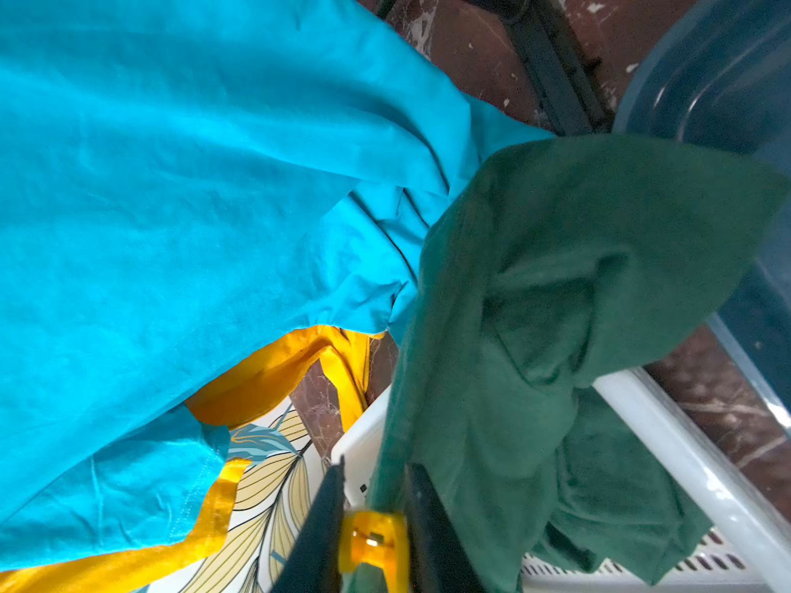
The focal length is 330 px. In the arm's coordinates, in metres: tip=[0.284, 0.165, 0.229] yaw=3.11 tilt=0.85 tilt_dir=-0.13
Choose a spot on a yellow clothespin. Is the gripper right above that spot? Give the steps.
Yellow clothespin: at (373, 544)
Spot straight below the gripper: (525, 360)
Error right in the image ≈ 0.013 m, after correcting for the viewing angle (in raw pixels, the point is left of the landing spot)
Error up in the image ≈ 0.002 m
Image right, in the arm's axes = (cos(yaw), sin(yaw)) = (cos(3.11), sin(3.11)) = (-1.000, 0.032)
Image up, in the arm's axes = (-sin(yaw), cos(yaw)) = (-0.032, -1.000)
Move = error right · image right + error up · image up = 0.013 · (-1.000, 0.032) + 0.002 · (-0.032, -1.000) = (-0.013, -0.002) m
New position = tip + move = (0.284, 0.165) + (-0.013, -0.002) = (0.271, 0.163) m
Distance to move = √((-0.013)² + (-0.002)²) = 0.013 m
Lined up (within 0.02 m)? 0.013 < 0.02, so yes
